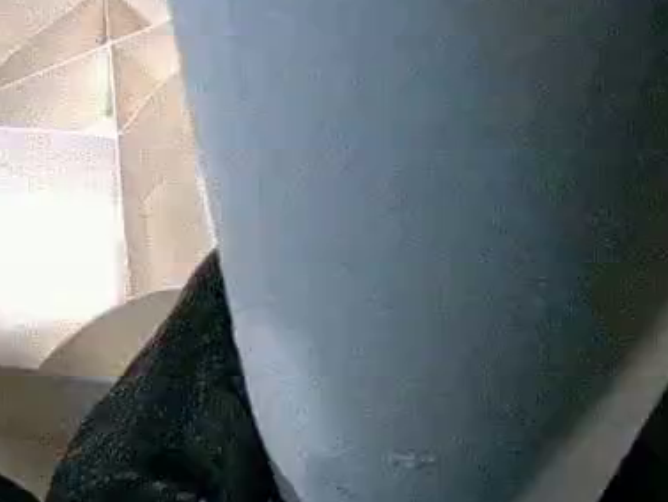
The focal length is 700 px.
[INFO] the spot at pixel (516, 38) to the spot at pixel (229, 421) straight line (centimetres): 5.2
[INFO] lens-to-spot at pixel (613, 77) distance (centimetres): 3.8
[INFO] spatial distance the spot at pixel (613, 77) to the spot at pixel (537, 204) (centimetres): 1.0
[INFO] the spot at pixel (229, 421) depth from viewpoint (centimetres): 7.5
[INFO] farther from lens, the spot at pixel (174, 378) or the spot at pixel (516, 38): spot at pixel (174, 378)
[INFO] the spot at pixel (169, 376) z-depth (centimetres): 7.6
[INFO] the spot at pixel (537, 204) camera distance (centimetres): 4.4
[INFO] Distance (the spot at pixel (553, 174), the spot at pixel (169, 376)) (centimetres): 4.9
